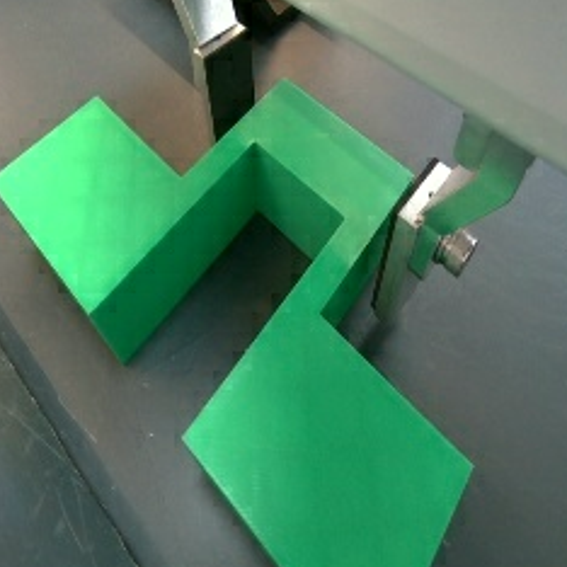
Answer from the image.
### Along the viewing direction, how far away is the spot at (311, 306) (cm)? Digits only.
11.4

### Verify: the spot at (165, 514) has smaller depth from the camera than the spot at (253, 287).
yes

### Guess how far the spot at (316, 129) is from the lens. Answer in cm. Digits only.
14.1

